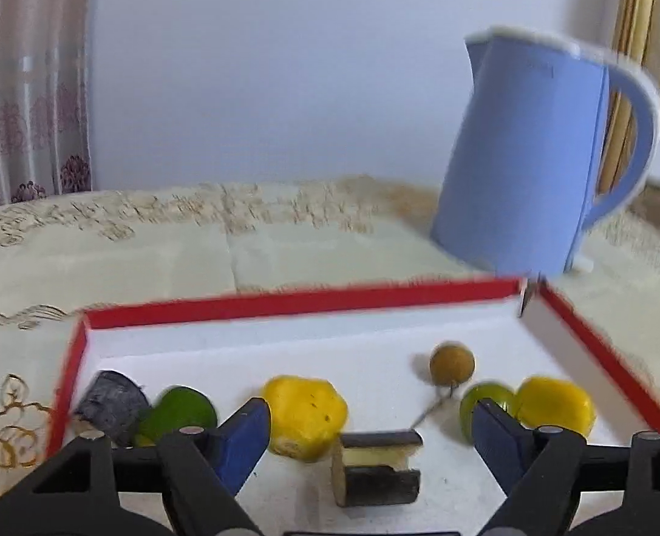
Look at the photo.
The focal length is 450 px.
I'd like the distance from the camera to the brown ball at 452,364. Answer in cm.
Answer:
Its depth is about 25.1 cm.
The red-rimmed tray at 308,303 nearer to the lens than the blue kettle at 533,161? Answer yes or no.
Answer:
yes
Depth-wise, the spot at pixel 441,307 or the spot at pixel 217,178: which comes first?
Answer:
Pretty sure it's the spot at pixel 441,307.
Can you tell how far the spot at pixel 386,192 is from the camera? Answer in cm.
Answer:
I'd say 56.3 cm.
